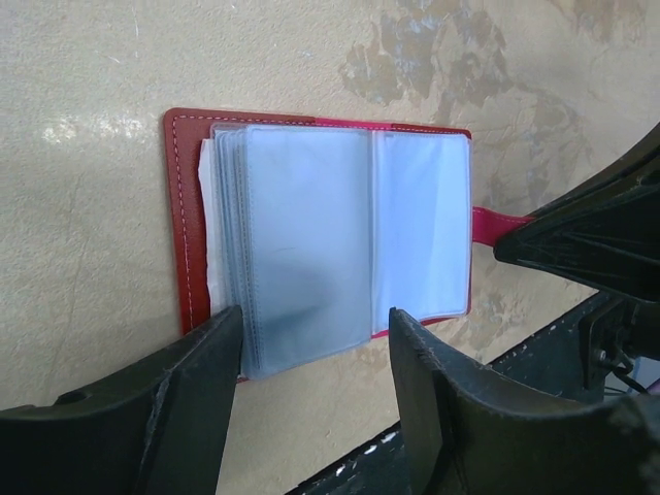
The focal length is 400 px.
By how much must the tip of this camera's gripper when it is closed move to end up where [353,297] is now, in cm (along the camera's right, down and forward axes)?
(1.6, -0.4, 3.1)

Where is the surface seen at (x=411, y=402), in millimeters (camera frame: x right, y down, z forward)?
(20, 40, 106)

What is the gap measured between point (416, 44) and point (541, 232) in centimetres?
11.4

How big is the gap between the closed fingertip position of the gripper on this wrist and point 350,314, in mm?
35

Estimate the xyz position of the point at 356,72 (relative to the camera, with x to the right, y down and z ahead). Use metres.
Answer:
(0.009, -0.079, 0.176)

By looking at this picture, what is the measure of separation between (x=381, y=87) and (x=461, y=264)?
0.332 ft

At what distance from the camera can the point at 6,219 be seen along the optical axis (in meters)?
0.113

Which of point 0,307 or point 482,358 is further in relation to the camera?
point 482,358

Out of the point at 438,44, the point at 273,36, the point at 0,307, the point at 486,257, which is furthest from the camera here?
the point at 486,257

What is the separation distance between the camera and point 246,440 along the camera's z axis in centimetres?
17.0

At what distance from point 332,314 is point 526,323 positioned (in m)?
0.194

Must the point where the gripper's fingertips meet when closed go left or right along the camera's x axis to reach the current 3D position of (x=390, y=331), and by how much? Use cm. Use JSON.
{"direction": "right", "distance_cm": 2.7}

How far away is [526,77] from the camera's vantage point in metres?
0.255

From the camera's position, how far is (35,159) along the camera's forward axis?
114 millimetres

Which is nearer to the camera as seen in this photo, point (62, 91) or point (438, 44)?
point (62, 91)

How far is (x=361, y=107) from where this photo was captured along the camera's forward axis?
0.181 meters

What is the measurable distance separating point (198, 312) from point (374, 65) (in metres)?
0.131

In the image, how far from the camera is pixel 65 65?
0.116 meters

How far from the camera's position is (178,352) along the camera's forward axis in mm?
99

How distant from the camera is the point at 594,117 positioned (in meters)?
0.319

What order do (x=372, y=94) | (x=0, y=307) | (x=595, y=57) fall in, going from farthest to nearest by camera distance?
1. (x=595, y=57)
2. (x=372, y=94)
3. (x=0, y=307)

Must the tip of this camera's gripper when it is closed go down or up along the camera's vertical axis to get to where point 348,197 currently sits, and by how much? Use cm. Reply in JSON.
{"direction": "up", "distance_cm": 4.7}

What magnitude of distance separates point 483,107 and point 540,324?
0.179 metres

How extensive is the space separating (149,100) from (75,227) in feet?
0.152

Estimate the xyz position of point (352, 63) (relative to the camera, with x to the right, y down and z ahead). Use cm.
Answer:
(0.7, -8.2, 17.4)

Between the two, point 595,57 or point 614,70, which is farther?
point 614,70

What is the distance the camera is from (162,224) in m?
0.138
